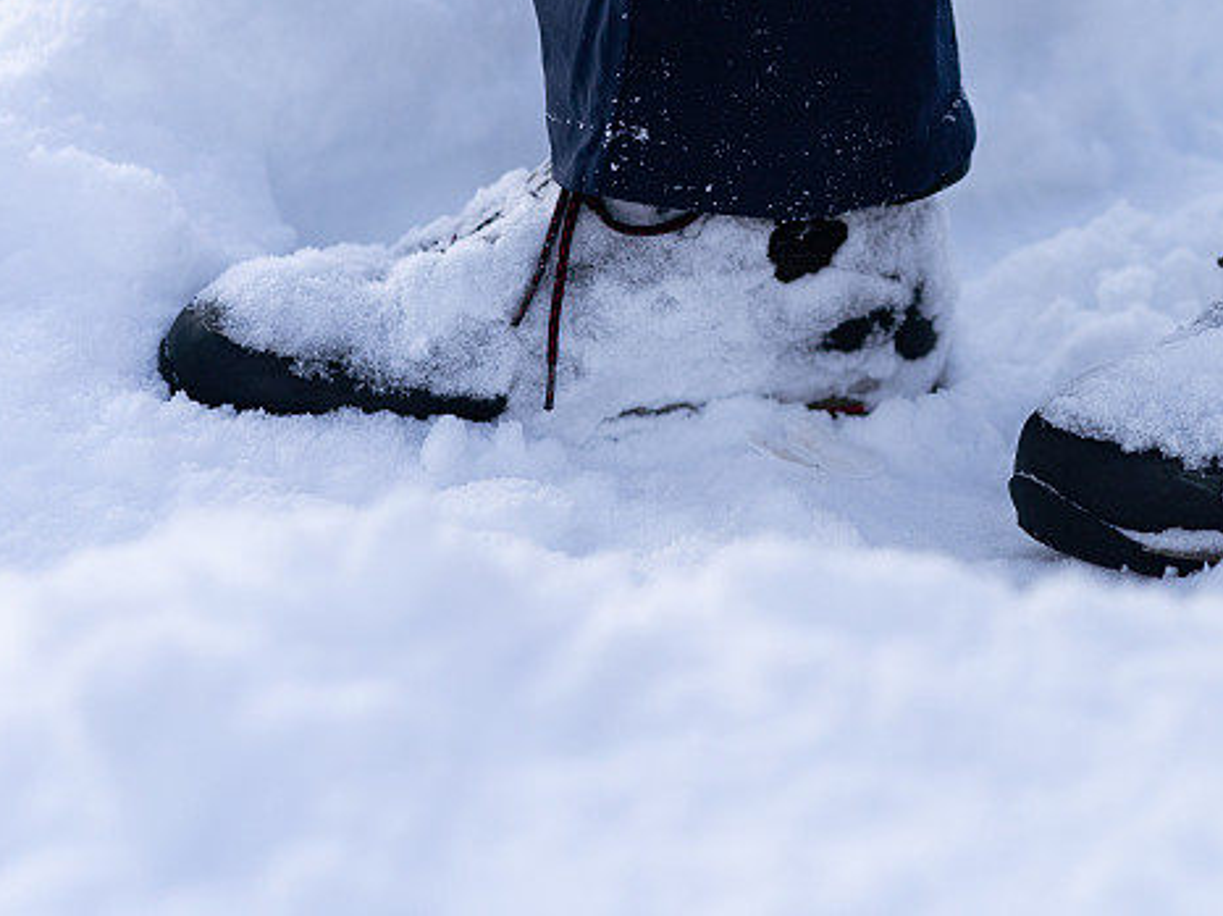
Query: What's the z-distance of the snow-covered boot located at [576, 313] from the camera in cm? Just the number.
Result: 74.9
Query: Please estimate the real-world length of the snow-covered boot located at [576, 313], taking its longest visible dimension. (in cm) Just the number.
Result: 29.0
